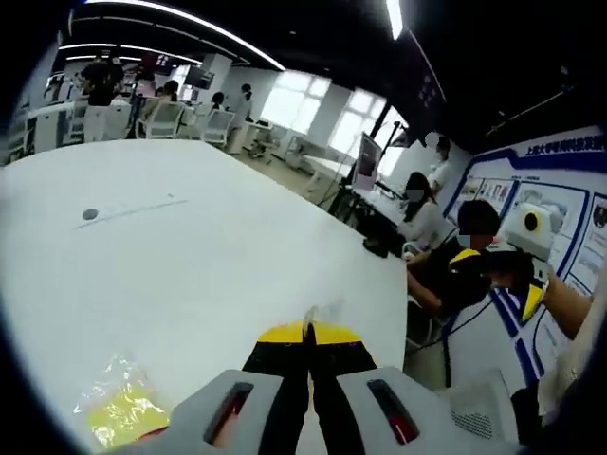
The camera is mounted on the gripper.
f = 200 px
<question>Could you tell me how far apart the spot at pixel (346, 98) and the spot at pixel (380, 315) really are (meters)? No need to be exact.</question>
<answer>5.14 m.</answer>
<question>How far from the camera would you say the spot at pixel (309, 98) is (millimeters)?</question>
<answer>4415 mm.</answer>
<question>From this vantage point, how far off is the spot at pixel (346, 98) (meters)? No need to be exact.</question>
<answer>4.15 m.</answer>
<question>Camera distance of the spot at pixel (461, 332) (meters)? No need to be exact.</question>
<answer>1.35 m.</answer>
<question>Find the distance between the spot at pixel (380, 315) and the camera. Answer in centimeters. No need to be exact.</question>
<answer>36 cm.</answer>
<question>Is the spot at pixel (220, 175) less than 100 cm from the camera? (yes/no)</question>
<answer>Yes.</answer>
